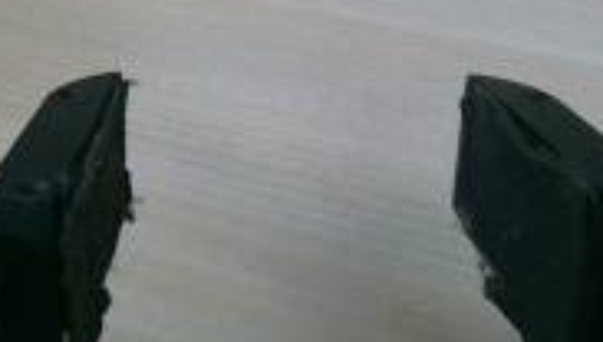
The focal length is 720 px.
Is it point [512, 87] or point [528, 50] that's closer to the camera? point [512, 87]
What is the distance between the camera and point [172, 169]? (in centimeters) 15.8
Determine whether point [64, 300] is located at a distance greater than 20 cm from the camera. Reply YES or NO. NO
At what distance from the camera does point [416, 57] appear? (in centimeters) 16.3
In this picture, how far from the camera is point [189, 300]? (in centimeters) 14.7
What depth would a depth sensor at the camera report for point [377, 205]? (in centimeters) 15.1
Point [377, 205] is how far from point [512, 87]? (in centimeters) 5.8
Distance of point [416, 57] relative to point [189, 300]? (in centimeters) 7.3
